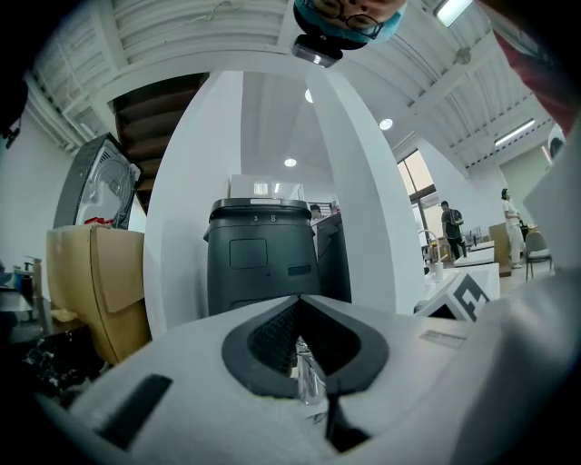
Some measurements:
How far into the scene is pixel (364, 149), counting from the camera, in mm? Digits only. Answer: 445
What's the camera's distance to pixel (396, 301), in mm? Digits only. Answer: 337
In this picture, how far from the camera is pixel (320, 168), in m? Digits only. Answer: 5.668
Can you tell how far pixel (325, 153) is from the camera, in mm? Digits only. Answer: 5053
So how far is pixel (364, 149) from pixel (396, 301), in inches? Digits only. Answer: 21.2
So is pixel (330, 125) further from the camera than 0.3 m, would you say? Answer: yes
